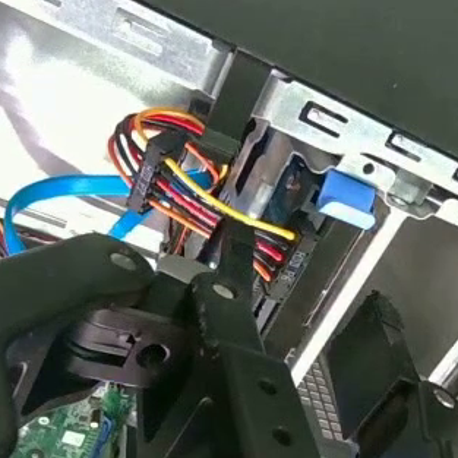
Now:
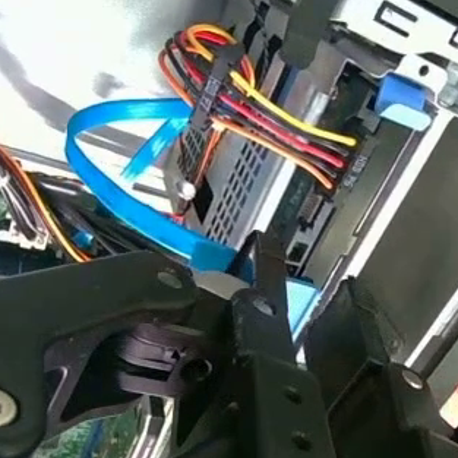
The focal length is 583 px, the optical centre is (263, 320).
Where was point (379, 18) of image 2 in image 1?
[305, 117]
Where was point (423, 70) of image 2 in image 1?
[367, 168]
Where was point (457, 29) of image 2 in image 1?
[393, 133]
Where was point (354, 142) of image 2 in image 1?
[293, 237]
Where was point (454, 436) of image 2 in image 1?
on the gripper
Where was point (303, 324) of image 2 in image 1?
hidden
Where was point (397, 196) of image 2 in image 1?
[349, 292]
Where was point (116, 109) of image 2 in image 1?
[67, 184]
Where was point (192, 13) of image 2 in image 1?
hidden
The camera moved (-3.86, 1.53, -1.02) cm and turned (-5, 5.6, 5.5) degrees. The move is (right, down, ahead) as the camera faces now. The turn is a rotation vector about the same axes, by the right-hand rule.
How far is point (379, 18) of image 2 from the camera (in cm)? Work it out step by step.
Match in image 1: (305, 117)
Lens distortion: small
With the camera's turn undone = (305, 117) rotated by (5, -5.6, -5.5) degrees = (226, 58)
Disparity in x = 226 − 379 = -153 px
Pixels from centre = 226 − 263 = -37 px
Depth = (focal length × move right − pixels from centre × move ahead) / disparity = (583 × (-3.86) − (-37) × (-1.02)) / (-153) = (-2250.38 − 37.74) / (-153) = -2288.12 / (-153) = 15.0 cm
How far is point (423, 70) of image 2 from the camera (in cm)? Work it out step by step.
Match in image 1: (367, 168)
Lens distortion: small
With the camera's turn undone = (367, 168) rotated by (5, -5.6, -5.5) degrees = (293, 108)
Disparity in x = 293 − 423 = -130 px
Pixels from centre = 293 − 263 = 30 px
Depth = (focal length × move right − pixels from centre × move ahead) / disparity = (583 × (-3.86) − 30 × (-1.02)) / (-130) = (-2250.38 − (-30.6)) / (-130) = -2219.78 / (-130) = 17.1 cm
